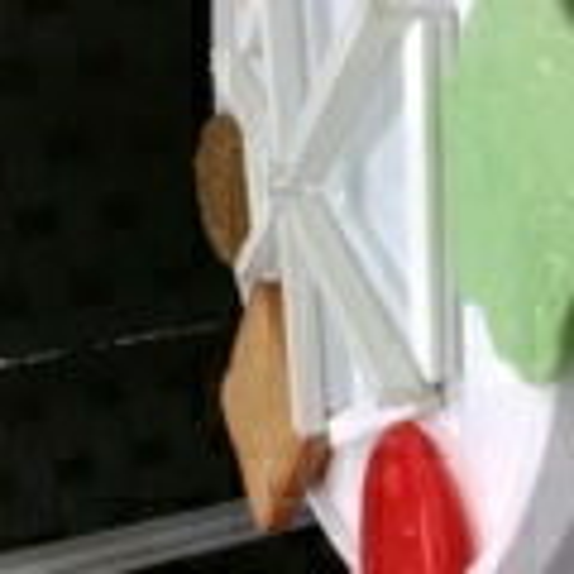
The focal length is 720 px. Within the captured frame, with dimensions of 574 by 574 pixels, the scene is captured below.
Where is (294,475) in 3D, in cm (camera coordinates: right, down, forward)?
(-0.6, 6.6, 28.7)

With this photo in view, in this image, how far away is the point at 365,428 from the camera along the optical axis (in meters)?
0.22

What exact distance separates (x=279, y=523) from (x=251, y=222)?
0.434ft

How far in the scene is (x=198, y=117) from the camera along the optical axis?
64.8 cm

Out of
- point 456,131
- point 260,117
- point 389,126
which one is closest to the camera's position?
point 456,131

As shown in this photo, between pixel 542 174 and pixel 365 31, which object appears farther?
pixel 365 31

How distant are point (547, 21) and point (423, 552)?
4.93 inches

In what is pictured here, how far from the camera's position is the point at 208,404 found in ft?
2.43

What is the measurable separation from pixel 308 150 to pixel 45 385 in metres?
0.56

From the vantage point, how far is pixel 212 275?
70.8 centimetres

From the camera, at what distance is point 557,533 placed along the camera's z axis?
14.3 cm

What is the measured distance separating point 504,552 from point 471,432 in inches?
1.25

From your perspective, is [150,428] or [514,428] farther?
[150,428]

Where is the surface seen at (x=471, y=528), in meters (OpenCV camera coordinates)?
(0.040, 0.054, 0.181)

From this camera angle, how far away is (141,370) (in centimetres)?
71.4

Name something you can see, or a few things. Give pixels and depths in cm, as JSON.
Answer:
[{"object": "red tomato", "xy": [413, 504], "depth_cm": 18.9}]

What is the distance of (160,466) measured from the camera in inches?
29.37

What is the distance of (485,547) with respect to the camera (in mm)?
175
